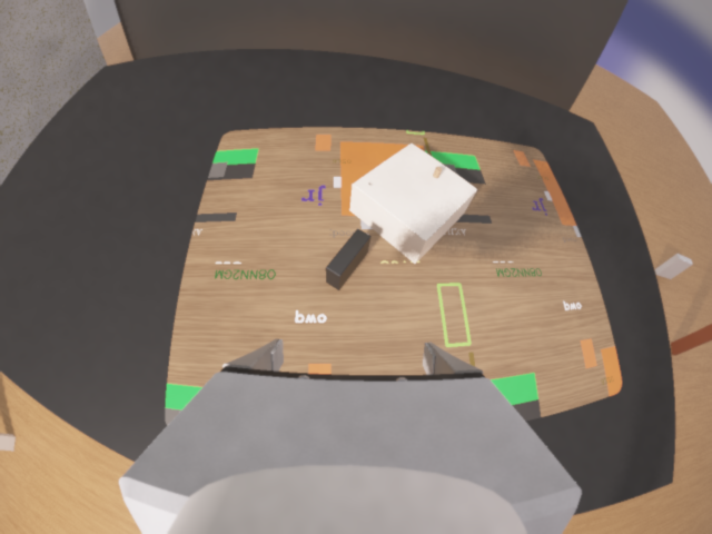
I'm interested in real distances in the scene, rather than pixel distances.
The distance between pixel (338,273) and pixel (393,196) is 0.09 meters.
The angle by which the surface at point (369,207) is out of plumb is 0 degrees.
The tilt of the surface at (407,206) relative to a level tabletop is 0 degrees.
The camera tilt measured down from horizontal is 62 degrees.
